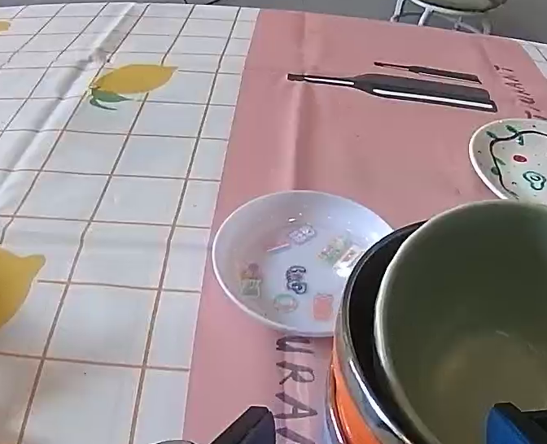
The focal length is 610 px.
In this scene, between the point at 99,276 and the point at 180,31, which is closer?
the point at 99,276

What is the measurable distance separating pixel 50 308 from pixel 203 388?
0.092m

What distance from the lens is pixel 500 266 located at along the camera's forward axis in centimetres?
19.3

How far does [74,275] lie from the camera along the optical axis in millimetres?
311

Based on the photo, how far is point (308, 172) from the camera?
1.300ft

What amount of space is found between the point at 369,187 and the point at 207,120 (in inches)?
5.18

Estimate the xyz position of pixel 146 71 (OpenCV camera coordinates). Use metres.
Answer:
(-0.109, -0.126, 0.495)

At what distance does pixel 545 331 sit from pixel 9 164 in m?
0.346

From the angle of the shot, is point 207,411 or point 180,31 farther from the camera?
point 180,31

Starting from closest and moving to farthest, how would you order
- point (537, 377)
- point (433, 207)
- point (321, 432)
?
point (537, 377) → point (321, 432) → point (433, 207)

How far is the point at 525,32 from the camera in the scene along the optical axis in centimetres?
175.7

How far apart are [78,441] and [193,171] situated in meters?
0.198

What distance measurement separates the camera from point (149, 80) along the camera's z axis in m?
0.484

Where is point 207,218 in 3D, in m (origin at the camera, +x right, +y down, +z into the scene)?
(-0.038, -0.002, 0.352)

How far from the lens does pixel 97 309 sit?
0.960ft

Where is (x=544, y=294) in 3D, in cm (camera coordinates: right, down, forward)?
(9.2, 2.4, 19.2)

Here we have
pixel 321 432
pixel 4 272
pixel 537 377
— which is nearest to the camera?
pixel 537 377

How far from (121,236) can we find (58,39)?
310mm

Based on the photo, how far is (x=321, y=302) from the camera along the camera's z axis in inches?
11.76

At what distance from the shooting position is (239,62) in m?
0.516

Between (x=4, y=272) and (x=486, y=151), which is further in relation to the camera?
(x=486, y=151)

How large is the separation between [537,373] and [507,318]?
0.022 meters

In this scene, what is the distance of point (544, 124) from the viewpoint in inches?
17.92
